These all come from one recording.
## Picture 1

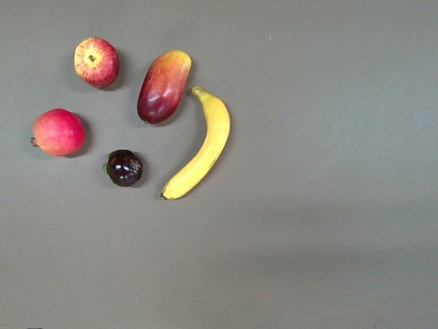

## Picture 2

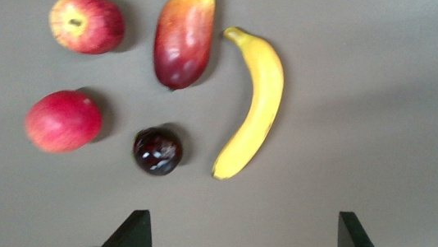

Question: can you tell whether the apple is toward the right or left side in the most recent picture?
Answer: Left

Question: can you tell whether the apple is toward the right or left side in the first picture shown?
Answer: Left

